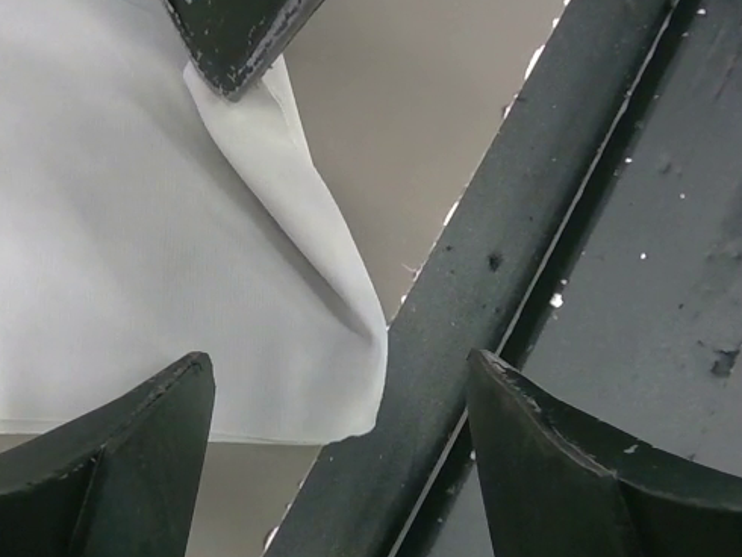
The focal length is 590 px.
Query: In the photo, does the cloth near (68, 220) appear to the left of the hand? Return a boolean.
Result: True
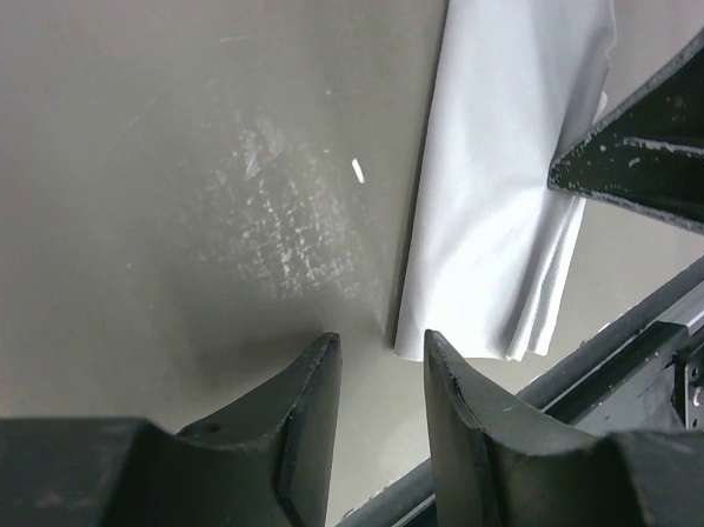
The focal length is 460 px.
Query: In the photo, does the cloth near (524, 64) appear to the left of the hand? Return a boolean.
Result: False
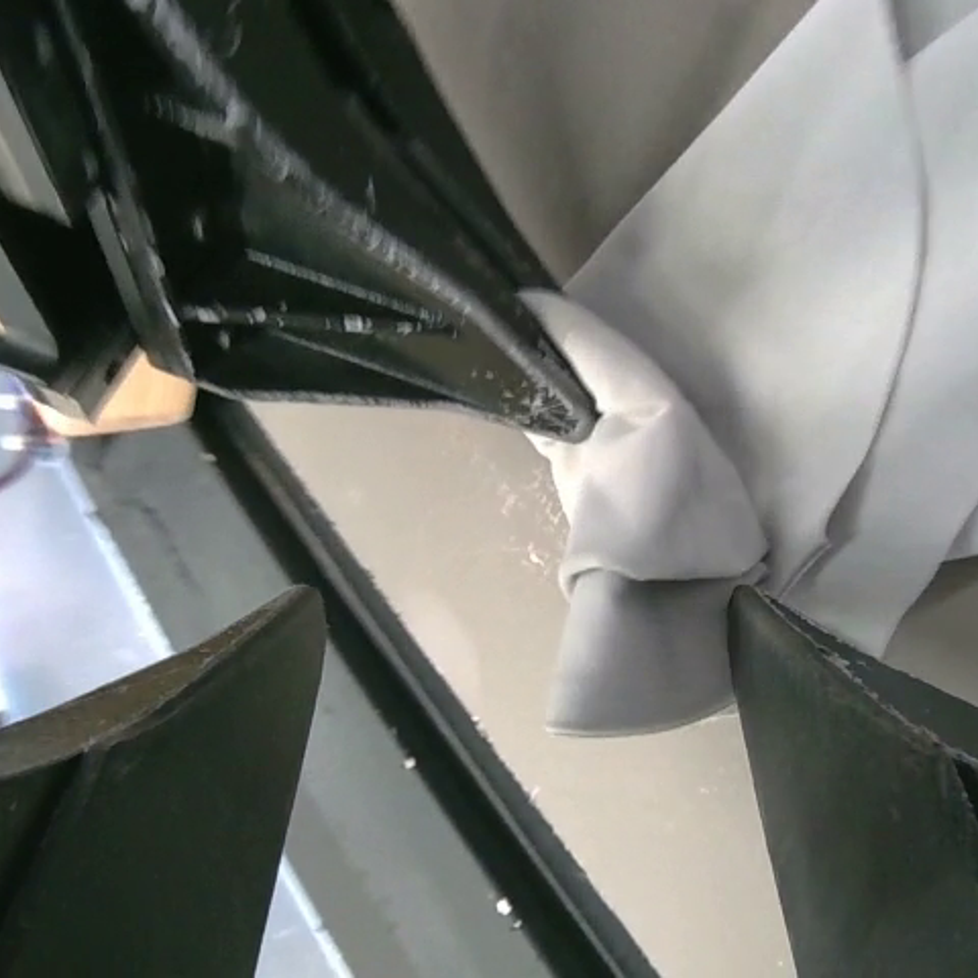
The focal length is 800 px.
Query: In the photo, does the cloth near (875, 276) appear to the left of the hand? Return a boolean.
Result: False
